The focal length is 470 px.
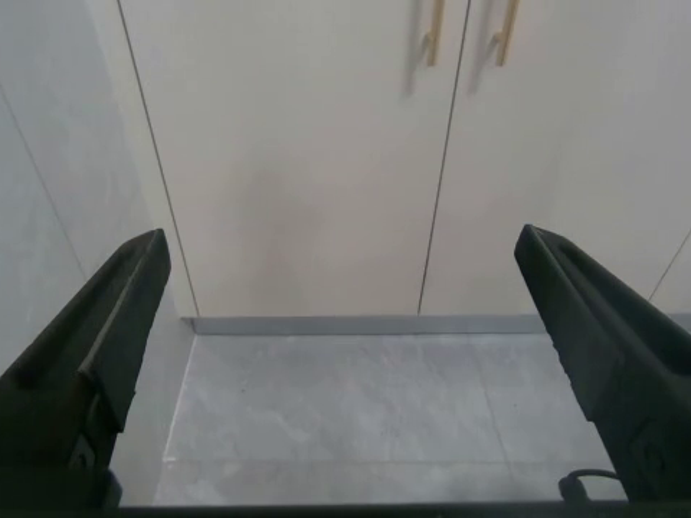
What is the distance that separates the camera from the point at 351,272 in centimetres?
82.3

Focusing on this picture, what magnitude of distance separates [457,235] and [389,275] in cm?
13.5

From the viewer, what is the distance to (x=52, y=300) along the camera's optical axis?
1.526ft

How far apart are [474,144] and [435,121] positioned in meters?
0.069

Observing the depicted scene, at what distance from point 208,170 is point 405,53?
1.047ft

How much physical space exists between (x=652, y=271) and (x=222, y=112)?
0.771 m

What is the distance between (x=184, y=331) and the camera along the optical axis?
0.904 metres

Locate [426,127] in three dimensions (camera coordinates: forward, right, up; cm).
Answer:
(65.4, 11.0, 18.2)

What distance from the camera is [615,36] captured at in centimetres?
59.1

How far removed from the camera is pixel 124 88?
1.949 feet

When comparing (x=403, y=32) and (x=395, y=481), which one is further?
(x=395, y=481)

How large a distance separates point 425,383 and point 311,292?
288mm

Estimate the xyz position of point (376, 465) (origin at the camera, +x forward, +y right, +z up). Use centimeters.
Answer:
(78.8, 5.1, -34.9)

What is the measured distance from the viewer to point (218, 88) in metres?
0.605

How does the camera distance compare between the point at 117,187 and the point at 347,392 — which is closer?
the point at 117,187

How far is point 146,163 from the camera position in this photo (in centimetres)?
66.5

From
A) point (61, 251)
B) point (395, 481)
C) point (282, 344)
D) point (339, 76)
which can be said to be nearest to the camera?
point (61, 251)

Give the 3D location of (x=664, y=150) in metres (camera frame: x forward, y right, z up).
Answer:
(0.696, 0.453, 0.155)

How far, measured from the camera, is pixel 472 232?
30.55 inches

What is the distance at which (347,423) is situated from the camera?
84.5 cm

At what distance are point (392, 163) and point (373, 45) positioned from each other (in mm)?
167

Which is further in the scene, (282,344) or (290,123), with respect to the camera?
(282,344)

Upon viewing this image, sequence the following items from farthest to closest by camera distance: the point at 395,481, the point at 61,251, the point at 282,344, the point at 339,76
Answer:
the point at 282,344 → the point at 395,481 → the point at 339,76 → the point at 61,251
